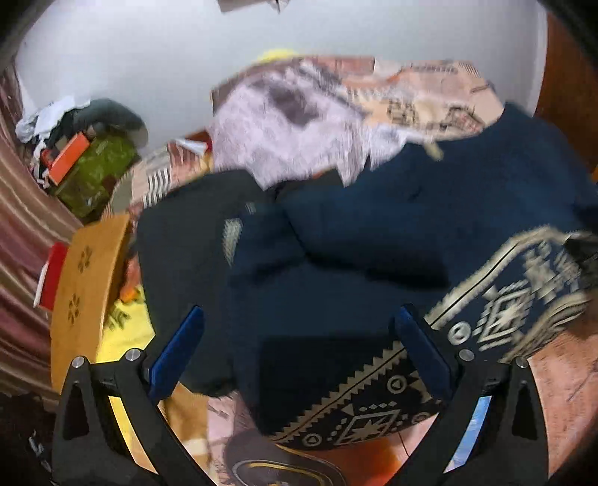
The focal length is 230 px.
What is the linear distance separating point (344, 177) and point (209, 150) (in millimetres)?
327

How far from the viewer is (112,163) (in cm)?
90.8

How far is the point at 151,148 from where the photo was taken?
3.888ft

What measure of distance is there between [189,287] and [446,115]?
0.529 metres

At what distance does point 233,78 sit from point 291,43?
789mm

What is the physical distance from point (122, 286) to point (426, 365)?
0.559m

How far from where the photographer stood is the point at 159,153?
0.639m

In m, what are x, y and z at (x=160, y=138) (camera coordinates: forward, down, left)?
(1.145, -0.645, 0.876)

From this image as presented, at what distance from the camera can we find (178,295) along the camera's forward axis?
18.0 cm

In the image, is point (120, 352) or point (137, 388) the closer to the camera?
point (137, 388)

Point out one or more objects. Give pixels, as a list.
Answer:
- wooden board (86,288)
- green bag (93,172)

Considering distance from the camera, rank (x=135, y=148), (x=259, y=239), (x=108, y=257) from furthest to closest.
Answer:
(x=135, y=148) → (x=108, y=257) → (x=259, y=239)

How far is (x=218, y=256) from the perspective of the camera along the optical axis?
0.635 feet

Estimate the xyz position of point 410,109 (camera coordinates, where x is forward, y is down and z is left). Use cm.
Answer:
(36.0, -25.9, -21.8)

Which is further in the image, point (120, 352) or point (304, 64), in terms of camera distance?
point (304, 64)

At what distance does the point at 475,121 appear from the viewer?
0.348 metres

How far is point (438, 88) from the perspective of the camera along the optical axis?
366 millimetres

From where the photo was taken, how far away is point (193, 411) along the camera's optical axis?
186mm
